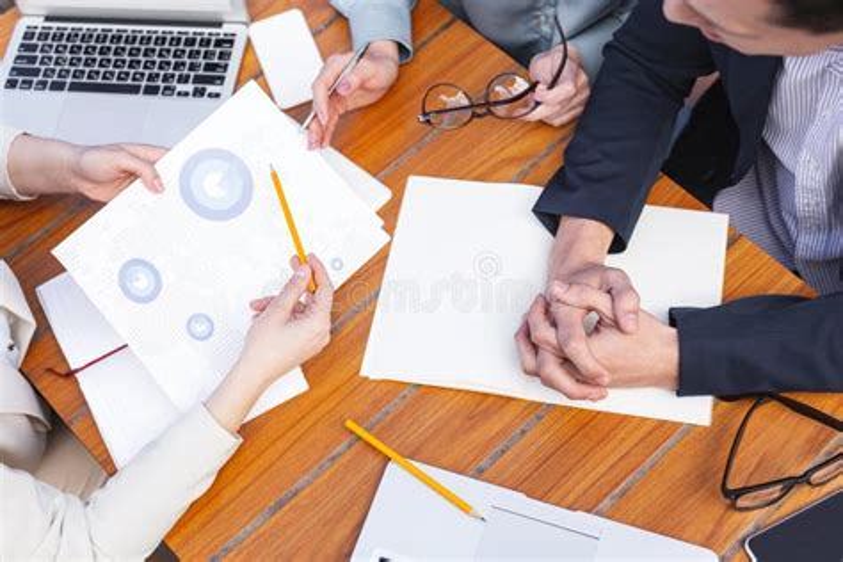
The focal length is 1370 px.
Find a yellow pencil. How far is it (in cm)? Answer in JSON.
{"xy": [413, 470], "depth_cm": 123.0}
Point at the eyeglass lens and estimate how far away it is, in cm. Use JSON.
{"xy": [447, 105], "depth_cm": 140.0}
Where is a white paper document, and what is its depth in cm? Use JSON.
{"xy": [500, 281], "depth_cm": 130.9}
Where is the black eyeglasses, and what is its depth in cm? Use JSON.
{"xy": [495, 96], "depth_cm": 140.5}
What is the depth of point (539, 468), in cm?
123.1
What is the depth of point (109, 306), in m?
1.290
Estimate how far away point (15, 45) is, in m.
1.487
